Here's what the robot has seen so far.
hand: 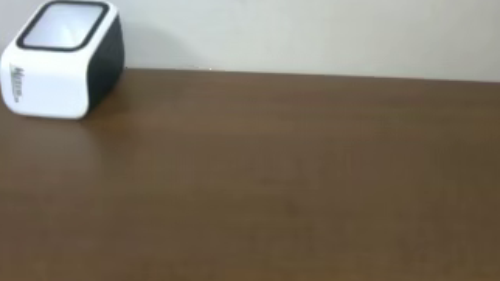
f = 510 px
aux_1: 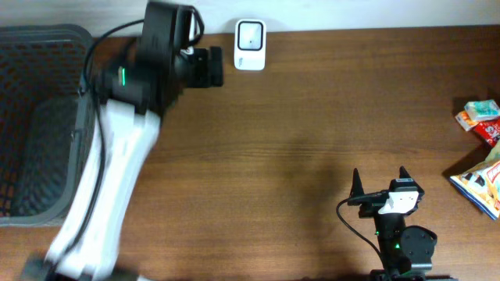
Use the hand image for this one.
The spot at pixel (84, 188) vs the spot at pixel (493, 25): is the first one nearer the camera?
Yes
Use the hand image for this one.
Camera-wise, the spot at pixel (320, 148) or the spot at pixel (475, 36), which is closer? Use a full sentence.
Comparing the spot at pixel (320, 148) with the spot at pixel (475, 36), the nearer to the camera is the spot at pixel (320, 148).
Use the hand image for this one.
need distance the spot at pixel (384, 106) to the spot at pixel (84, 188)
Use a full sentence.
Measured point to point, the spot at pixel (384, 106) and the spot at pixel (84, 188) are 319 mm apart.
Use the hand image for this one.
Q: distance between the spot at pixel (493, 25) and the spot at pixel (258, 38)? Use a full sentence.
In the real scene, the spot at pixel (493, 25) and the spot at pixel (258, 38) are separated by 288 mm, point to point.
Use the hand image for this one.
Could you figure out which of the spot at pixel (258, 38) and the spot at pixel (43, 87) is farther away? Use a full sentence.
Of the two, the spot at pixel (258, 38) and the spot at pixel (43, 87), the farther is the spot at pixel (258, 38).
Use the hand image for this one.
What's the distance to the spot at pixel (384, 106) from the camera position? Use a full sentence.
The spot at pixel (384, 106) has a depth from the camera of 555 mm.
